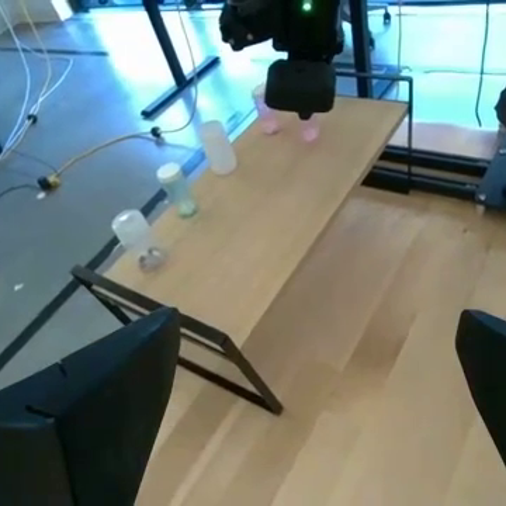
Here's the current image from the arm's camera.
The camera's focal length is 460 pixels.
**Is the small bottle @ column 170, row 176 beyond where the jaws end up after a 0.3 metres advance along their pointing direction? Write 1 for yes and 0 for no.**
1

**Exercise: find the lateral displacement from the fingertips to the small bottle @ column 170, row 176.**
12.5 centimetres left, roughly.

